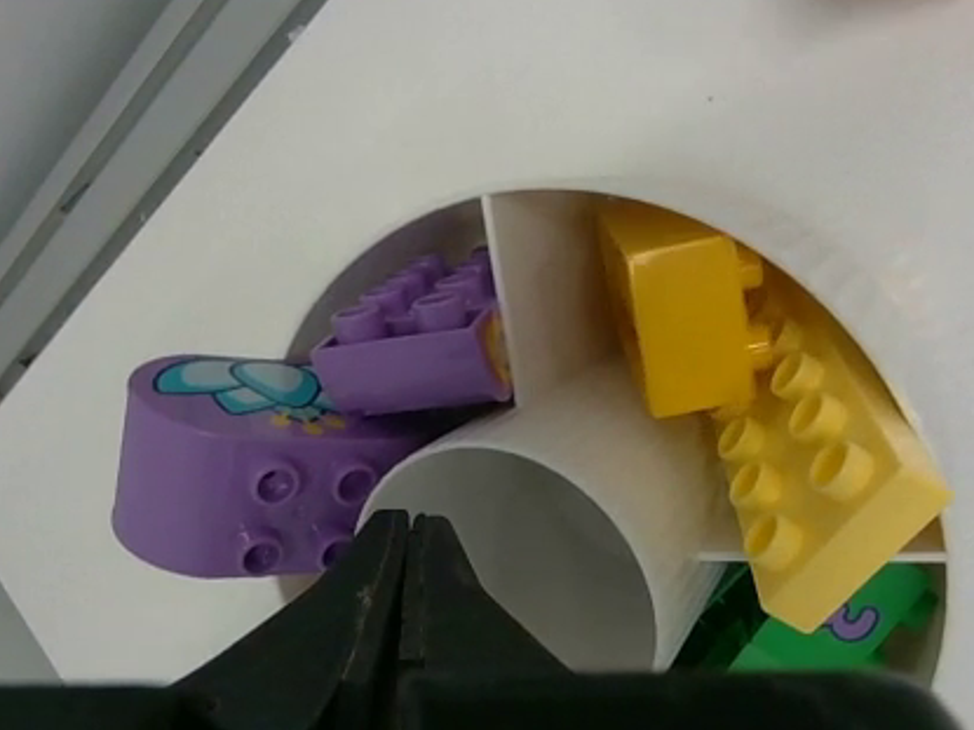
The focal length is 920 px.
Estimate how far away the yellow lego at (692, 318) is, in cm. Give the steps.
True span ≈ 3.6 cm
Edges: (674, 215), (708, 409)
Apparent span = √((708 − 674)² + (409 − 215)²) = 197 px
Depth = focal length × true span ÷ apparent span = 920 × 3.6 ÷ 197 = 16.8 cm
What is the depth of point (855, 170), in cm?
22.5
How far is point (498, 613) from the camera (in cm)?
9.9
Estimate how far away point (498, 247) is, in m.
0.168
